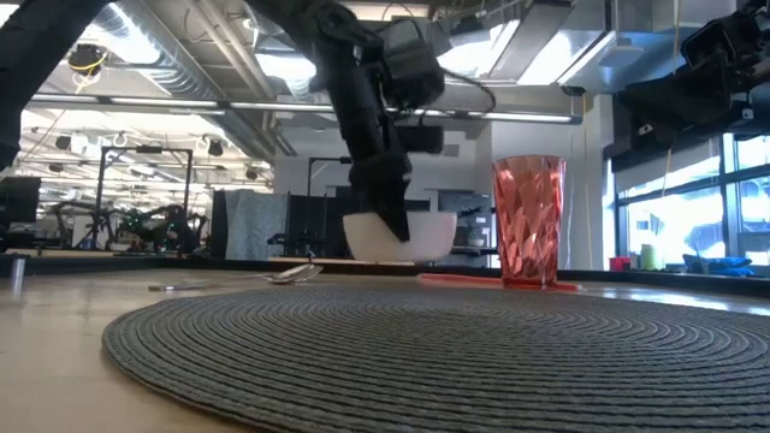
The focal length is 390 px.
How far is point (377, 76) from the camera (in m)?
0.475
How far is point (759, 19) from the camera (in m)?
0.351
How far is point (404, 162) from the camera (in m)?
0.378
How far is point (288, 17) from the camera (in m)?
0.434
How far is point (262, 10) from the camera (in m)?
0.458
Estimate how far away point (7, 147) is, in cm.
40.0
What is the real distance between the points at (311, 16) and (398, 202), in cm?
22.7
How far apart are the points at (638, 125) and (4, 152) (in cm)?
69.4
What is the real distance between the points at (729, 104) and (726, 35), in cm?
8.8
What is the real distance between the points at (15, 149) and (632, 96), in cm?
62.2
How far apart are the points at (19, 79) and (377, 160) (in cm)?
36.5
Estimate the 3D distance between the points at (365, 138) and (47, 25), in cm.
33.2
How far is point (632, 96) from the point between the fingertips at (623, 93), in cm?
1.0
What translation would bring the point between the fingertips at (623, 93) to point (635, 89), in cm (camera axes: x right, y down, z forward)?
0.5, 0.0, -1.0
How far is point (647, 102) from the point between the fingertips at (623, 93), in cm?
2.3
